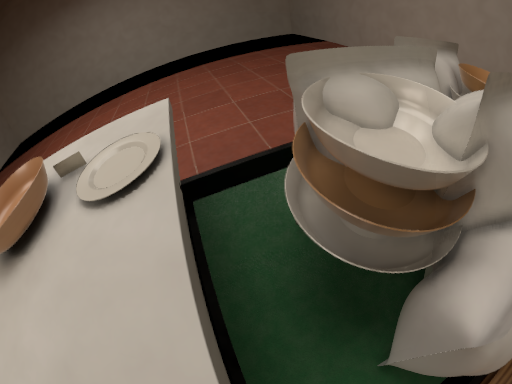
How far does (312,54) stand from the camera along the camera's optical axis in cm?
39.2

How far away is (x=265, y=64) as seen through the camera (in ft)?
11.63

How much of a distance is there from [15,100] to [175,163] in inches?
339.49

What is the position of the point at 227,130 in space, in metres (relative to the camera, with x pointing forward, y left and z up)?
(2.072, 0.266, 0.573)

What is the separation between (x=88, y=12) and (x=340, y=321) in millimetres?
7671

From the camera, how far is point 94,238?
35.7 cm

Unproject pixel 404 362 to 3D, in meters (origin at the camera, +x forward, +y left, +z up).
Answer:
(0.309, -0.307, -0.352)

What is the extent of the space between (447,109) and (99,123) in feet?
13.90

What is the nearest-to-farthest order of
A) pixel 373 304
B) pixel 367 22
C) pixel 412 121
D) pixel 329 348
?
pixel 412 121
pixel 329 348
pixel 373 304
pixel 367 22

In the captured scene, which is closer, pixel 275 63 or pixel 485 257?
pixel 485 257

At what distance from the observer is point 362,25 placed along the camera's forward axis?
346.7cm

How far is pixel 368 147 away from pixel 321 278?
1.404 ft

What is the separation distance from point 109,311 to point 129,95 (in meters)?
4.80

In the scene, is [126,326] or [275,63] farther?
[275,63]

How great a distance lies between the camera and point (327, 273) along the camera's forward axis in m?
0.64

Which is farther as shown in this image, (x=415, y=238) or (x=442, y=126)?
(x=415, y=238)

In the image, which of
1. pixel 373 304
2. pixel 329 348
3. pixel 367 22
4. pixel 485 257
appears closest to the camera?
pixel 485 257

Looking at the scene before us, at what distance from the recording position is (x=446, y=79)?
0.59 meters

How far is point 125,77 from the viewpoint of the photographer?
17.558ft

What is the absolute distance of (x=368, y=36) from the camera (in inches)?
137.63

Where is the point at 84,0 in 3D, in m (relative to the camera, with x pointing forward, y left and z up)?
(3.306, 4.579, 5.112)

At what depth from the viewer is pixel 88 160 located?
0.58m

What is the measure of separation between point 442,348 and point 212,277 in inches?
25.35
